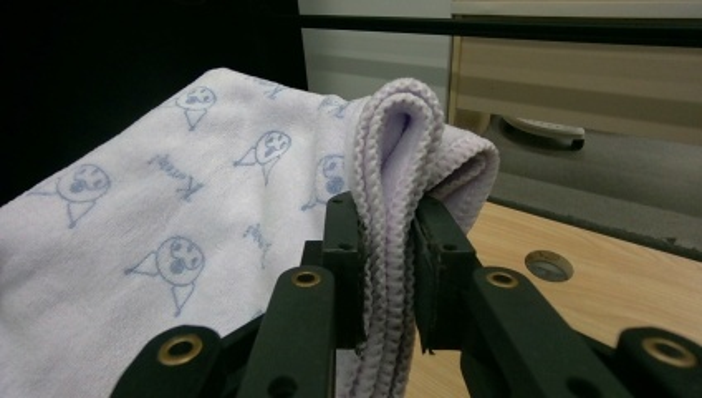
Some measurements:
Input: In this picture, how far from the camera is the towel @ column 398, row 156? Report lengths in centimetres.
Output: 9.5 cm.
Input: how far away is the spot at pixel column 409, row 332 from the camera in this shot
Report lengths in centimetres.
Output: 9.4 cm.
